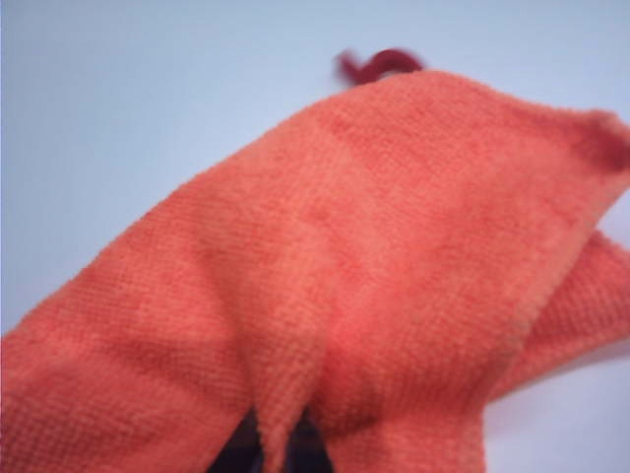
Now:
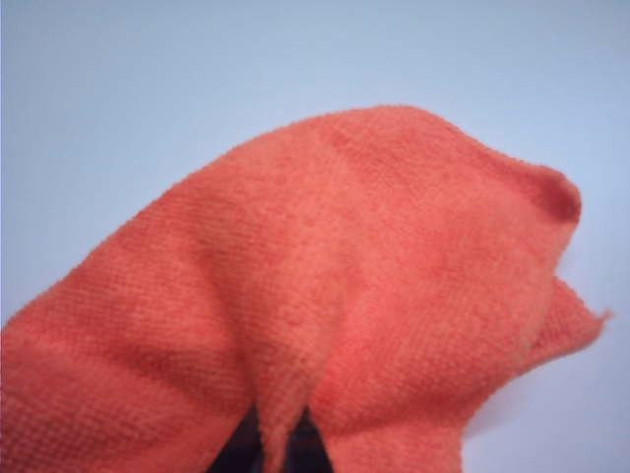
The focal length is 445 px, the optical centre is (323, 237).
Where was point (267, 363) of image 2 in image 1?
moved
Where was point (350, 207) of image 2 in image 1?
moved
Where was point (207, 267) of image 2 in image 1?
moved
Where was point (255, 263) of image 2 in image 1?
moved
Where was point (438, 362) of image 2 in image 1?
moved
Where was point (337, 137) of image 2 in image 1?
moved
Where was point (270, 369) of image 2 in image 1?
moved
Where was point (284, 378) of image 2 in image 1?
moved
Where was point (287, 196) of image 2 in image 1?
moved
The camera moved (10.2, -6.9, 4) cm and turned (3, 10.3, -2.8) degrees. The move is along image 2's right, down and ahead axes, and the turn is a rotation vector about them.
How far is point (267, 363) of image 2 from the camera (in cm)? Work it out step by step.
In image 1: it moved, so can't triangulate
Depth ≈ 9.4 cm
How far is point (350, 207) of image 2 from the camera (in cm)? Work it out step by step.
In image 1: it moved, so can't triangulate
Depth ≈ 12.3 cm
